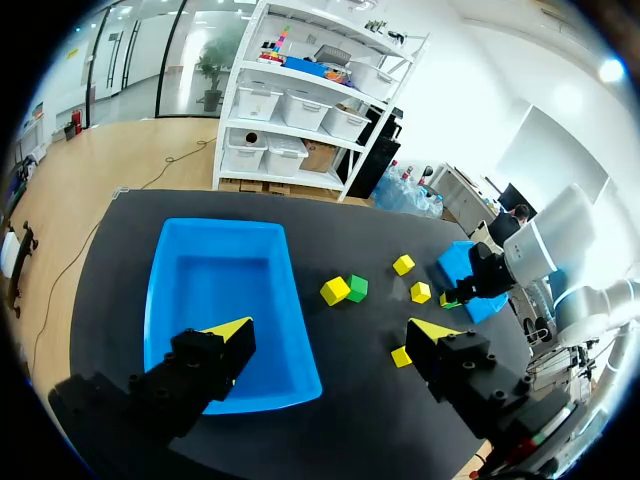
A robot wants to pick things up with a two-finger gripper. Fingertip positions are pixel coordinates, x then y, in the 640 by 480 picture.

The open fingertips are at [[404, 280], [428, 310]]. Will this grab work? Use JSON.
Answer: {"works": false, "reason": "blocked"}

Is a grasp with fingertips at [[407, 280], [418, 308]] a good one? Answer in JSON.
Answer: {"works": true}

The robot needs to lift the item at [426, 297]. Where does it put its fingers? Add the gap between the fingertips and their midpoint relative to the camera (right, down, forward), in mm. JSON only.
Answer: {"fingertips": [[411, 280], [416, 307]], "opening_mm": 68, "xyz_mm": [173, 101, 404]}

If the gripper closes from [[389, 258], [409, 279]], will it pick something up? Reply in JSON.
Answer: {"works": true}

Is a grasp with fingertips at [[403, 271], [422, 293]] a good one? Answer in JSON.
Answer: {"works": false, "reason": "finger_hits_object"}

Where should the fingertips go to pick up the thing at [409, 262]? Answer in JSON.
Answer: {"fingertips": [[393, 256], [408, 279]]}

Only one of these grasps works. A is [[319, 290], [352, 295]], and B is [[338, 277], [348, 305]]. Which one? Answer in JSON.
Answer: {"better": "B", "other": "finger_hits_object"}

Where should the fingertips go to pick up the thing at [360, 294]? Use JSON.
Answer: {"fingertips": [[331, 277], [341, 309]]}

